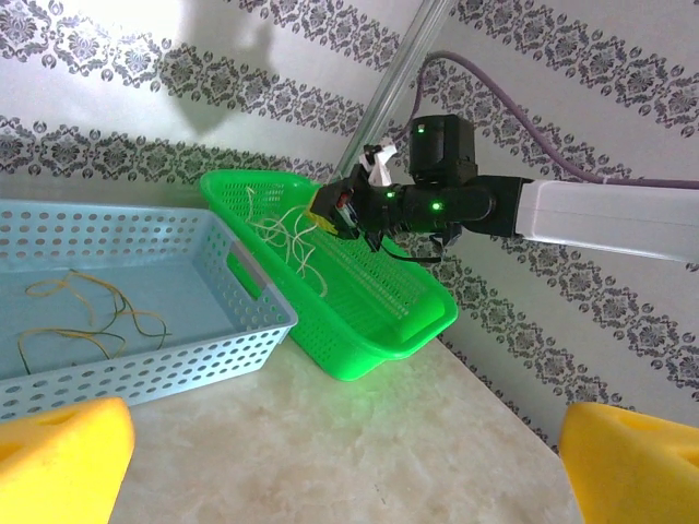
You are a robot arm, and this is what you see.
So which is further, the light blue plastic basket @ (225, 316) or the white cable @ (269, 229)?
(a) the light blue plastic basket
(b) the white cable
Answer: b
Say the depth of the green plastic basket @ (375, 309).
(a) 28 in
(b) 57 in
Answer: a
